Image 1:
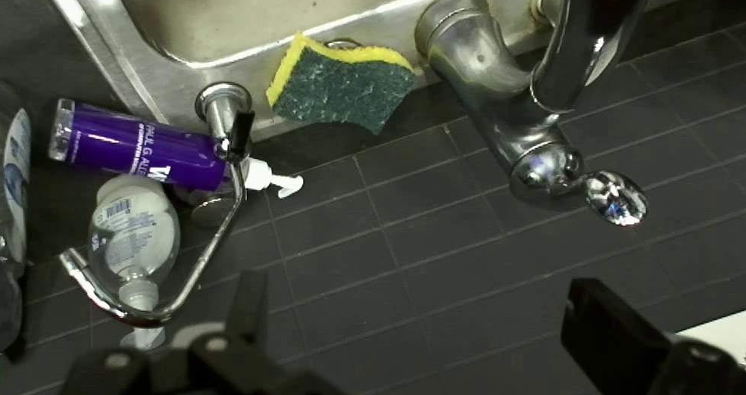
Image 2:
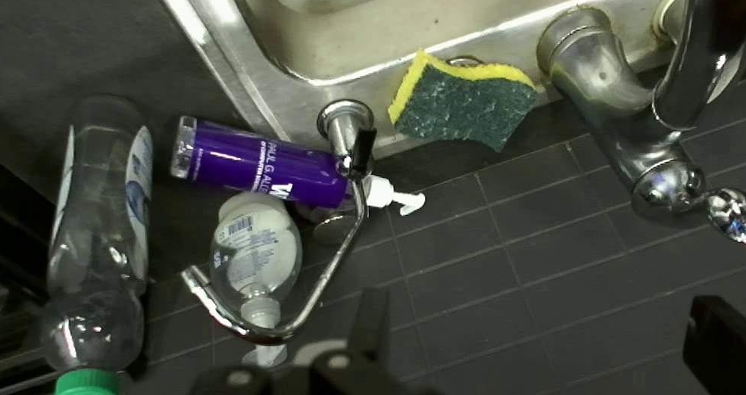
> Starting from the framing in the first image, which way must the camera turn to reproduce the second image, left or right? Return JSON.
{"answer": "left"}
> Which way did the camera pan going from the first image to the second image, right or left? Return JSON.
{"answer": "left"}
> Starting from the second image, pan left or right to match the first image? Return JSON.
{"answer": "right"}
